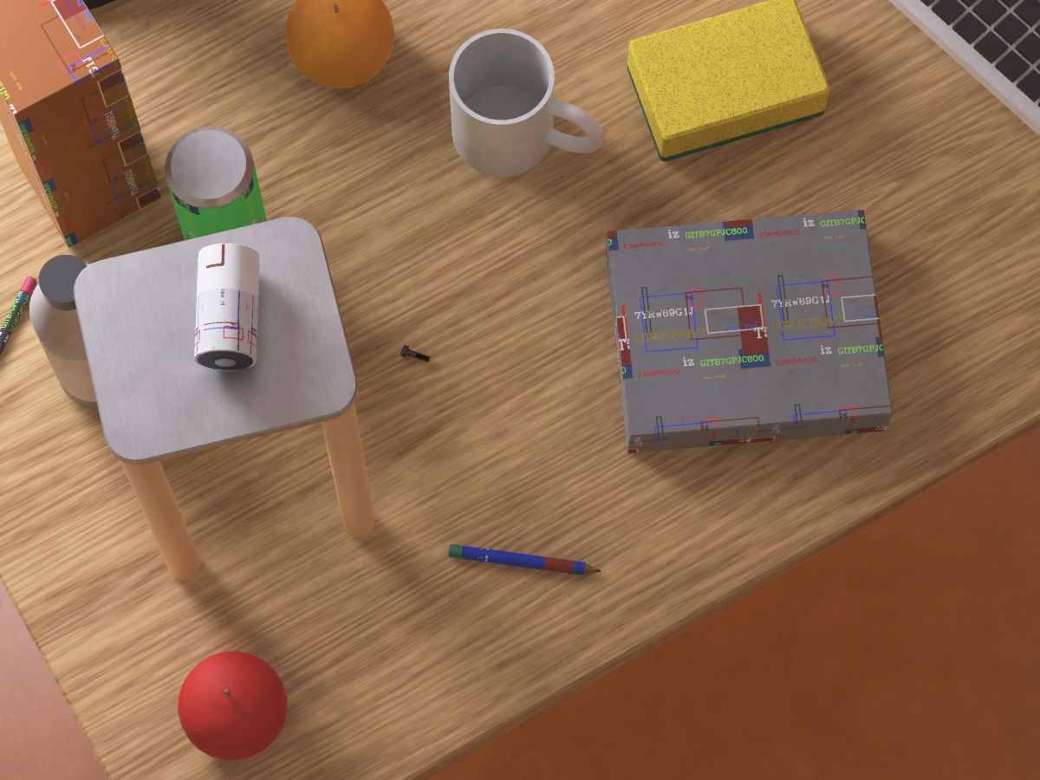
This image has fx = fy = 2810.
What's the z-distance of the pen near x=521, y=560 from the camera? 1.72 m
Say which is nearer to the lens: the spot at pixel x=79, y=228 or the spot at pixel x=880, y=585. the spot at pixel x=79, y=228
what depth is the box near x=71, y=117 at 1.65 m
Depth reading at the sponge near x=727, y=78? 1.80 m
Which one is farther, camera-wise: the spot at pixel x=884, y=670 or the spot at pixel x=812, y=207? the spot at pixel x=884, y=670
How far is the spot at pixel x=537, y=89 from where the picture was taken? 1.81 m
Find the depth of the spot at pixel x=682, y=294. 1.75 m
